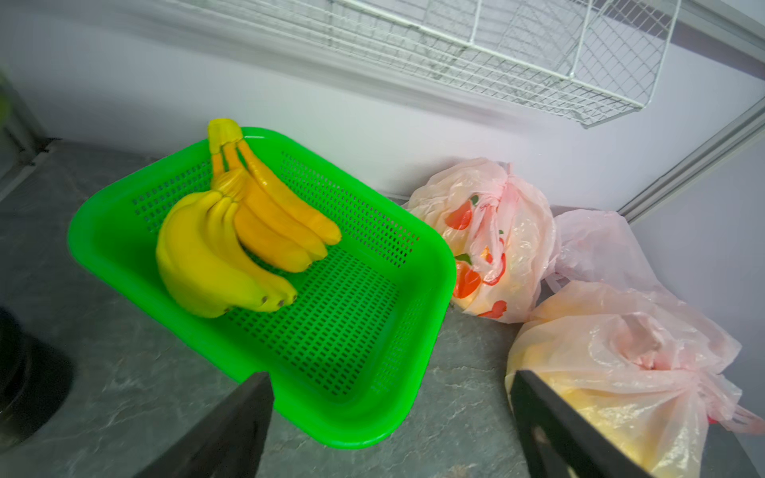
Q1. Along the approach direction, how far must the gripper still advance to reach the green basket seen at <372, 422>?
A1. around 7.6 cm

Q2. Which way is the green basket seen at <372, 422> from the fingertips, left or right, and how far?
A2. left: 1.1 cm

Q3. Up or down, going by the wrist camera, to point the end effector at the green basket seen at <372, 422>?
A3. down

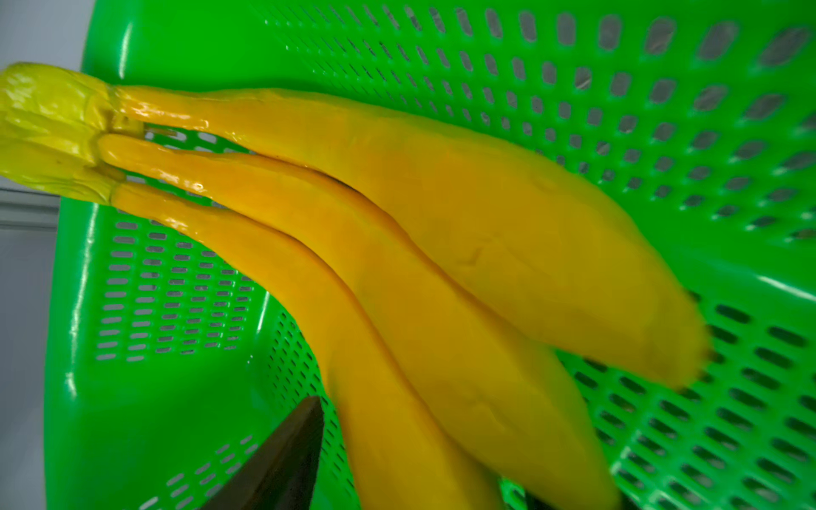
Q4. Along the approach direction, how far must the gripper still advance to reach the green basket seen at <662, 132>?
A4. around 2.0 cm

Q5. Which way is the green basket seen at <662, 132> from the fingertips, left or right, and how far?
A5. right: 6.8 cm

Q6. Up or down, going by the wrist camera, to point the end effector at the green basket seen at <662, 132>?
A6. up

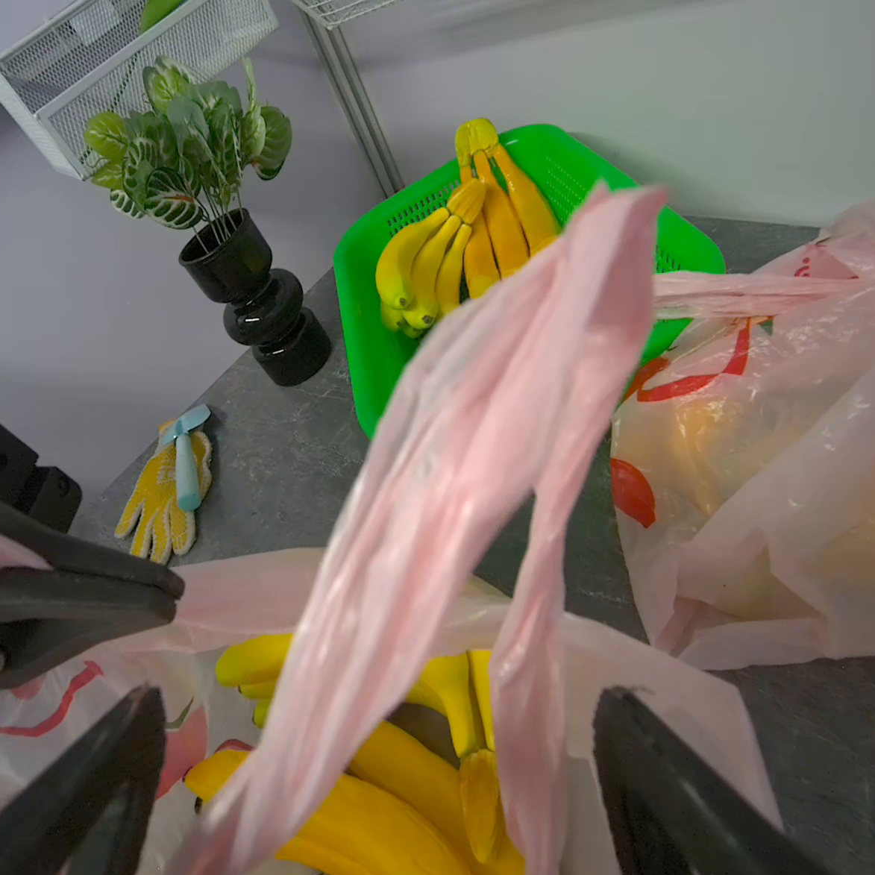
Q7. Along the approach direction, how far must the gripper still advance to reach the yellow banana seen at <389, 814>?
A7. around 8.1 cm

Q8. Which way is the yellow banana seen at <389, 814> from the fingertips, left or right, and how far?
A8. right: 0.7 cm

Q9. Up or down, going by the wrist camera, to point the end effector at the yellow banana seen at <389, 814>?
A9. down

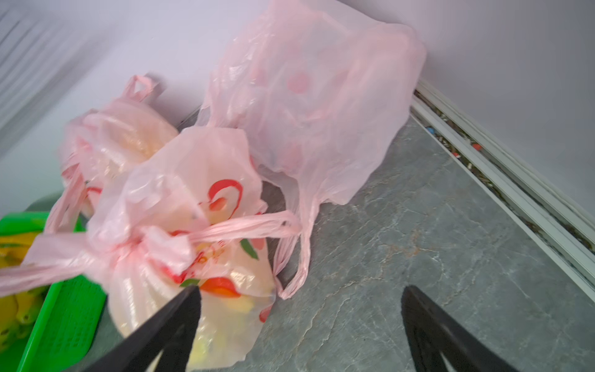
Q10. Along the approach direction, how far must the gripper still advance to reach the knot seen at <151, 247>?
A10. around 7.2 cm

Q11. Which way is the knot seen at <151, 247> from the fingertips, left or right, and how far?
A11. left: 12.8 cm

